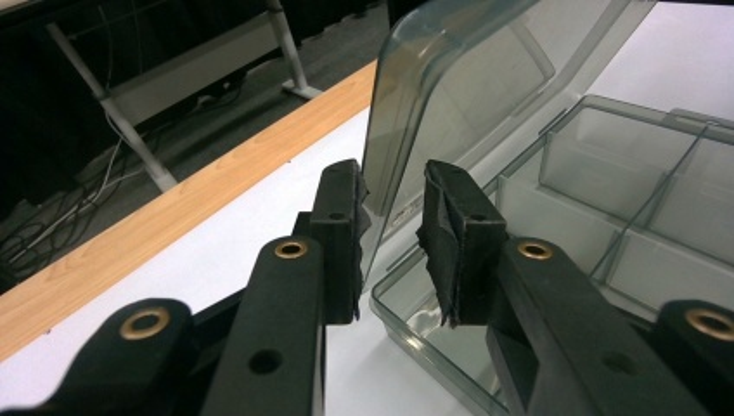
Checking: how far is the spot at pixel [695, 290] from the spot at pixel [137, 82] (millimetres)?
1640 millimetres
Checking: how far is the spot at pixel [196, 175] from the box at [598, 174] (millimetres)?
337 millimetres
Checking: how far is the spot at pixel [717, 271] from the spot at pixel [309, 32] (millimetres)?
2196 millimetres
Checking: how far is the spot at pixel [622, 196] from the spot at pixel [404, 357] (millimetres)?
149 millimetres
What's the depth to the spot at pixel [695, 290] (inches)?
6.2 inches, roughly.
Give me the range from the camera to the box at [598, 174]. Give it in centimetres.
The box at [598, 174] sits about 21.1 centimetres away.
